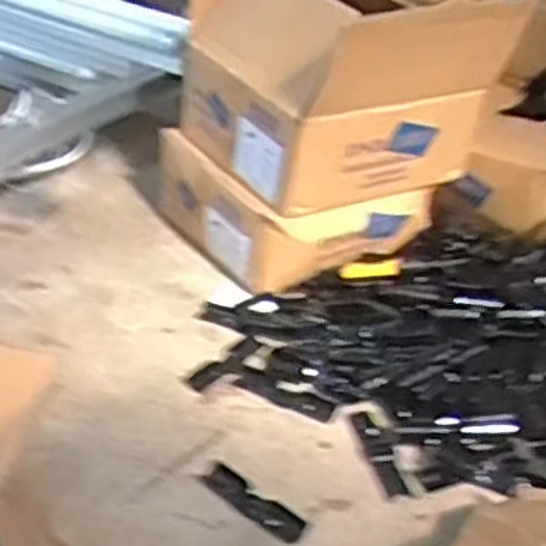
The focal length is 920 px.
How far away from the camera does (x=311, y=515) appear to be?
2.996ft

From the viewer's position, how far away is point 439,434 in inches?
39.04

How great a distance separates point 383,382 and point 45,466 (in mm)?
384

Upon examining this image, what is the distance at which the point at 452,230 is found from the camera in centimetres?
134.1

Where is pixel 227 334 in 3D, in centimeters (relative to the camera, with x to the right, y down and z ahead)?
(-5.7, 7.6, 114.4)

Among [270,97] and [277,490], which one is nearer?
[277,490]

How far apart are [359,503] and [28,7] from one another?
111.4 cm

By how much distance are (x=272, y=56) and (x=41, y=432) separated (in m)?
0.519

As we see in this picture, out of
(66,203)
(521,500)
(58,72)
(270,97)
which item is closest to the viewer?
(521,500)

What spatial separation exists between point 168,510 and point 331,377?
10.31 inches

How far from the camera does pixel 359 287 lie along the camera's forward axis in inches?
47.22

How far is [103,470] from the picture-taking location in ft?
3.110

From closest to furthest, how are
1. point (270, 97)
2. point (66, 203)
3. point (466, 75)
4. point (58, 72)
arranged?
point (270, 97)
point (466, 75)
point (66, 203)
point (58, 72)

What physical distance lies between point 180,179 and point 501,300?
0.462 metres

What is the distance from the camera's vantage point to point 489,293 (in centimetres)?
115.7

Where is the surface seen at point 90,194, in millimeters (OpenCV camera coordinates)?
(-283, -121, 1426)

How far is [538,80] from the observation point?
1502 millimetres

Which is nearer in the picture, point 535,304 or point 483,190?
point 535,304

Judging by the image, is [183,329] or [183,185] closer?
[183,329]

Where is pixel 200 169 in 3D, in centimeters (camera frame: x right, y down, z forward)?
(-9.8, -13.9, 125.1)

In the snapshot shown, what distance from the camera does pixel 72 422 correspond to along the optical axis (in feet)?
3.270

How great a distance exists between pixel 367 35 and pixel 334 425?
1.634 feet

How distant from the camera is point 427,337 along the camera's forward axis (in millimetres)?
1091
